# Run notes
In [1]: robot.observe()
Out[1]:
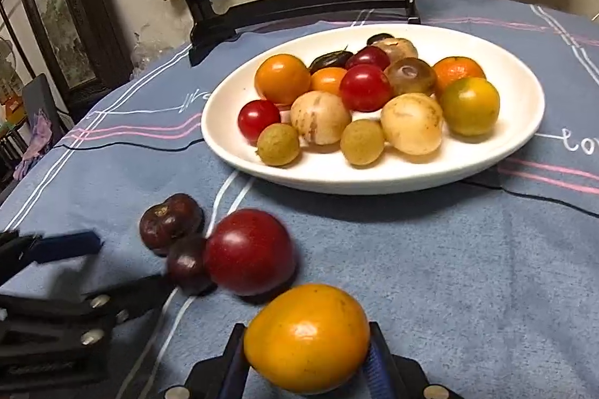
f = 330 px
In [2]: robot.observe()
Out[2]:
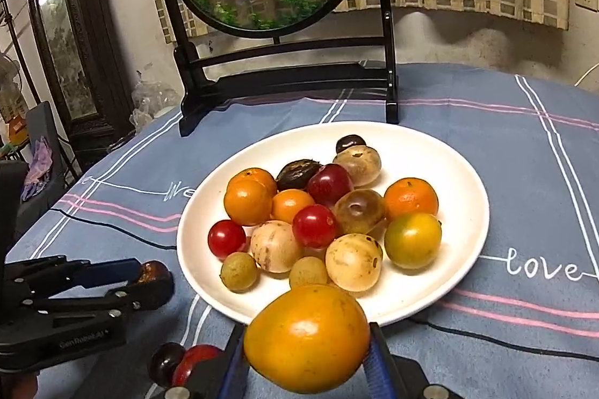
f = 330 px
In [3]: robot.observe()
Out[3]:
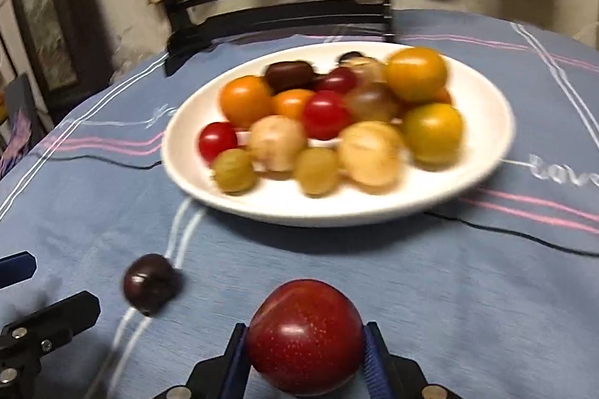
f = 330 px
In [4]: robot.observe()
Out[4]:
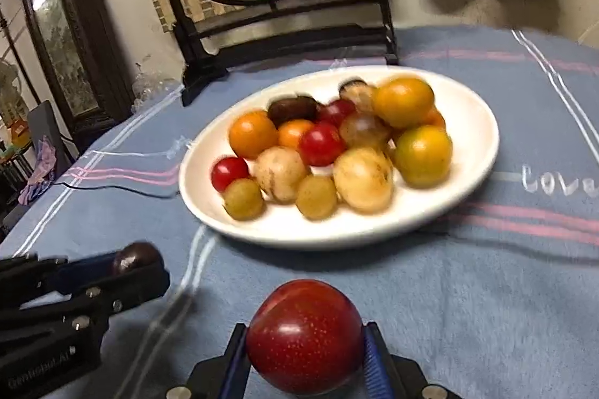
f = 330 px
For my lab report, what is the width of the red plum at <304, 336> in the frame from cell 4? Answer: Around 1.5 inches across.
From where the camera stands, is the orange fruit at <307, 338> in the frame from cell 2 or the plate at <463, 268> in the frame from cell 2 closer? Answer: That's the orange fruit.
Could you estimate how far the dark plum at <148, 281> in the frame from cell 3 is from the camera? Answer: It's 6.0 inches away.
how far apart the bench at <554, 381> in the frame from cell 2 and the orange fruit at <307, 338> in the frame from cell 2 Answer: It's about 6.6 inches.
